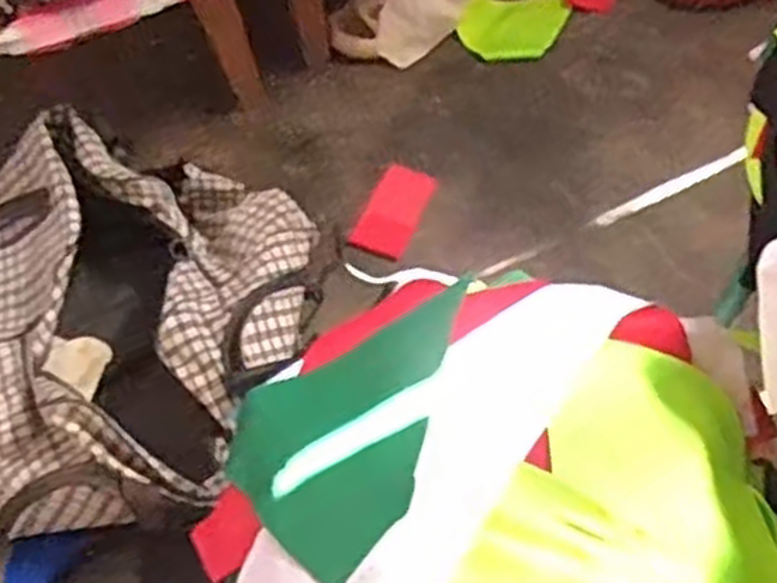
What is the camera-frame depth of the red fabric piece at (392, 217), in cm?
121.7
